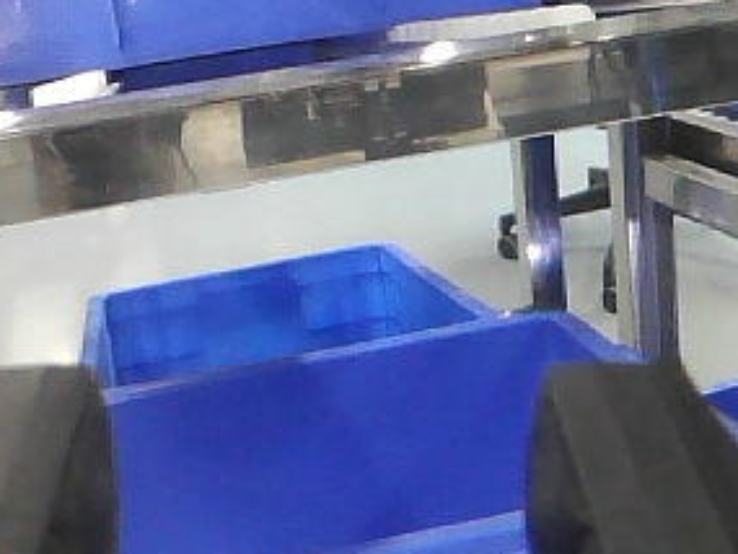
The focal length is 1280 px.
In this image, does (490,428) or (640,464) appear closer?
(640,464)

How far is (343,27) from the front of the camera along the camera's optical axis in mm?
908

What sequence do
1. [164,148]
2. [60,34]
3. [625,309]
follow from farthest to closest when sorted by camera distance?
[625,309] → [60,34] → [164,148]

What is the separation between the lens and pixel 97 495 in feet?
0.371

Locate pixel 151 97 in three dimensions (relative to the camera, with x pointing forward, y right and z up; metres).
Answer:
(0.542, -0.093, 0.077)

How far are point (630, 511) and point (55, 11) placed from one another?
0.834 meters

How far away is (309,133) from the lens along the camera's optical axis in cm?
51.4

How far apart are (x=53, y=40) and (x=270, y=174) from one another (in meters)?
0.417

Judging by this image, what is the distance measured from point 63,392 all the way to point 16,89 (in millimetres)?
819

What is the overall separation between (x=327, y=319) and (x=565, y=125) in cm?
83.2

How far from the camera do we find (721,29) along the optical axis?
1.755ft

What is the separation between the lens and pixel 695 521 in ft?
0.300

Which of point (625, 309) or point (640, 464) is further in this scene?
point (625, 309)

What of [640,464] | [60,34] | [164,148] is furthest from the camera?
[60,34]

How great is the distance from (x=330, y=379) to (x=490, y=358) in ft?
0.386

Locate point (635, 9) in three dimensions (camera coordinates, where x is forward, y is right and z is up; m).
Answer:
(1.037, 0.217, 0.218)

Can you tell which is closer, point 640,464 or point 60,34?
point 640,464

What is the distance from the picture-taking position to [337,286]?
4.428 ft

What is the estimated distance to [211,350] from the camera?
1332 mm

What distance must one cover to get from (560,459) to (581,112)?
1.465ft

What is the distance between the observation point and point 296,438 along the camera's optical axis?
928 millimetres

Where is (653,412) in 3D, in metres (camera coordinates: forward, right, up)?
(0.104, 0.022, -0.010)

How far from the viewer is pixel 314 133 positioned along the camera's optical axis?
51.4 cm
